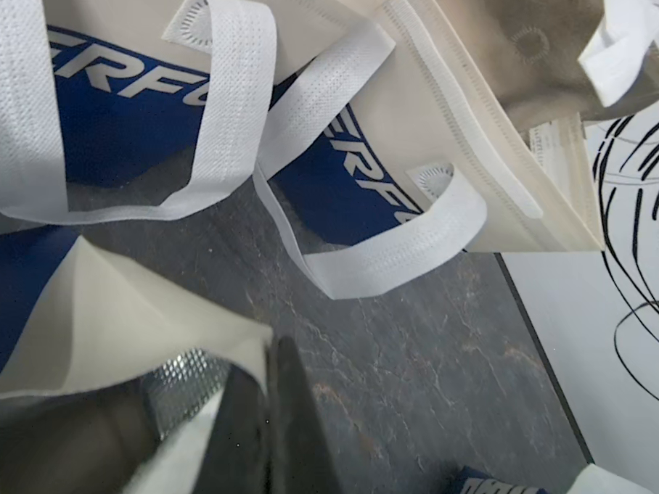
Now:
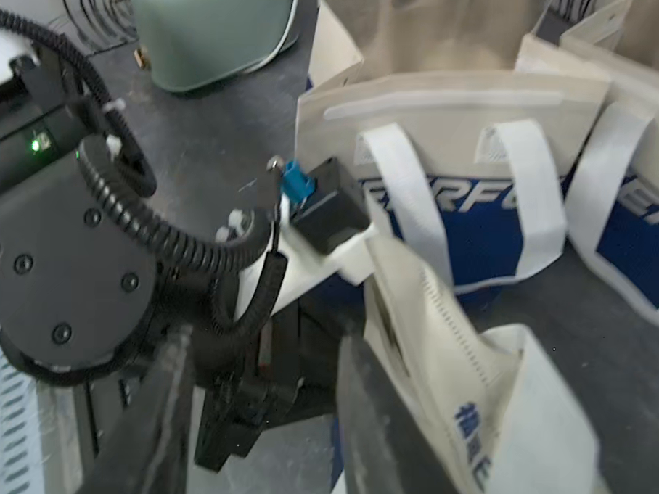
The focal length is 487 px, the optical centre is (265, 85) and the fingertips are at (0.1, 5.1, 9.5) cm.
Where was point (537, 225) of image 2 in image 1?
[219, 165]
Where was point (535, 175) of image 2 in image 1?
[241, 97]
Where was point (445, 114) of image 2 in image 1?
out of view
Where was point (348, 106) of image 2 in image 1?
out of view
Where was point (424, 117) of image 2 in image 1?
out of view
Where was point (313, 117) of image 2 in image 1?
out of view
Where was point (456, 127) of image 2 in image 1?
out of view
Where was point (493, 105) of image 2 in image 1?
out of view
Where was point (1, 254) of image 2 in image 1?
out of view
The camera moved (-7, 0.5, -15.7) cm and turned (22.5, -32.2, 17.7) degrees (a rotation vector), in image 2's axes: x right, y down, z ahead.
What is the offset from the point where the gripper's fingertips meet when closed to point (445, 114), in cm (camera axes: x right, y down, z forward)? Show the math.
In image 1: out of view, so can't triangulate
Depth by eye ≈ 32.1 cm
Right of the camera = (x - centre x) * depth / focal length = (445 - 265) * 32.1 / 487 = 11.9 cm
Down from the camera = (y - centre y) * depth / focal length = (114 - 85) * 32.1 / 487 = 1.9 cm
Offset = (right, down, depth) - fingertips = (11.9, 1.9, 32.1) - (0.1, 5.1, 9.5) = (11.8, -3.2, 22.6) cm
Would closing now pinch that exact spot? no
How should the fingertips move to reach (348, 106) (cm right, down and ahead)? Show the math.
In image 1: out of view, so can't triangulate
Depth by eye ≈ 31.1 cm
Right of the camera ≈ 5.2 cm
Down from the camera ≈ 1.2 cm
Offset = (right, down, depth) - fingertips = (5.2, 1.2, 31.1) - (0.1, 5.1, 9.5) = (5.1, -3.9, 21.6) cm
Would closing now pinch that exact spot? no
